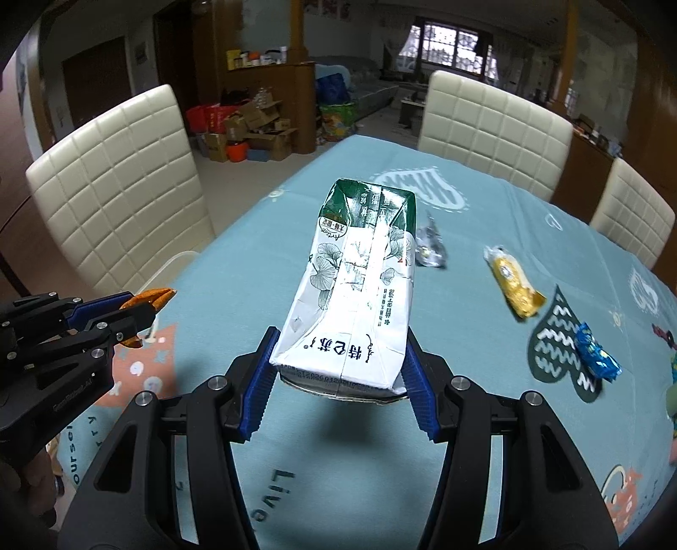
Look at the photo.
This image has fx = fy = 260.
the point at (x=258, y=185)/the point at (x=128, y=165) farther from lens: point at (x=258, y=185)
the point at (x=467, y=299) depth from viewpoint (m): 0.26
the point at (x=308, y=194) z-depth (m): 0.38
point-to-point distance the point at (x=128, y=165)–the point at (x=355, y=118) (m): 2.50
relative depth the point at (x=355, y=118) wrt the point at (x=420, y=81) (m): -1.99
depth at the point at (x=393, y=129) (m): 2.86
